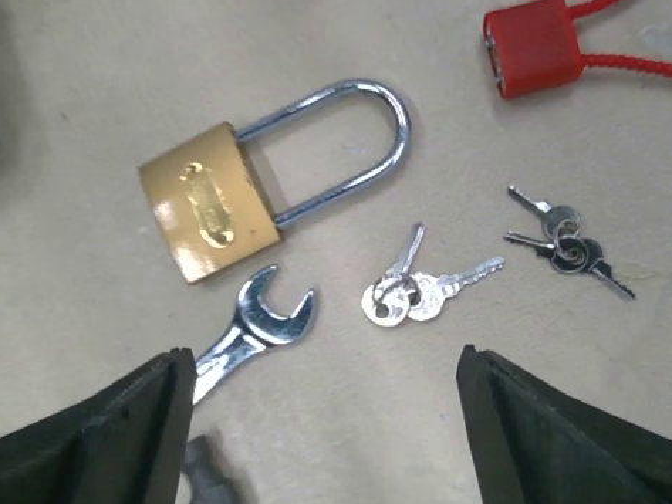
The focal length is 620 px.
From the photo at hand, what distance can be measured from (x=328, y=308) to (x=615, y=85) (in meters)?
0.149

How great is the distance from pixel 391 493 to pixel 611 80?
191mm

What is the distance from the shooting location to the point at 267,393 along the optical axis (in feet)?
0.872

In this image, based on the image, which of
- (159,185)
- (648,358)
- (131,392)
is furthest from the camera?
(159,185)

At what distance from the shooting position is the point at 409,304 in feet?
0.842

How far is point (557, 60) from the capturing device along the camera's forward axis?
0.233 metres

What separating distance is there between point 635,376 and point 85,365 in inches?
9.21

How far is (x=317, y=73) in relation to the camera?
0.268m

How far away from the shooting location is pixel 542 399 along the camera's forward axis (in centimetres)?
10.4

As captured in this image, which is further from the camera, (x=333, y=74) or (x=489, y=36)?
(x=333, y=74)

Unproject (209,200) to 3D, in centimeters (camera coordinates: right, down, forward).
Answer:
(-5.3, -2.1, 25.7)

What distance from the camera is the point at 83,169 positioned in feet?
0.936

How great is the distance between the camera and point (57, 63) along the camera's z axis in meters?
0.290

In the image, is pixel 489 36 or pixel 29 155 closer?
pixel 489 36

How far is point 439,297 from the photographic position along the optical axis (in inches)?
10.02

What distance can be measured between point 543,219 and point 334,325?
0.316 ft

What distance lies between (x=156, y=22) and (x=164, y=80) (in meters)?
0.028

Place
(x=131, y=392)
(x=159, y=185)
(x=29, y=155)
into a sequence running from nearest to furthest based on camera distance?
(x=131, y=392) < (x=159, y=185) < (x=29, y=155)

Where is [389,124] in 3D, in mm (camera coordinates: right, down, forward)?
(23, -55, 262)

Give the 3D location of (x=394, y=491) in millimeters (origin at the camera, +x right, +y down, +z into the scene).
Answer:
(24, 98, 255)

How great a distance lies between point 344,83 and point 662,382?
0.176m

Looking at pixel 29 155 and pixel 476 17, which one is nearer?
pixel 476 17

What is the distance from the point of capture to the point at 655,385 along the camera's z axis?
0.240 m
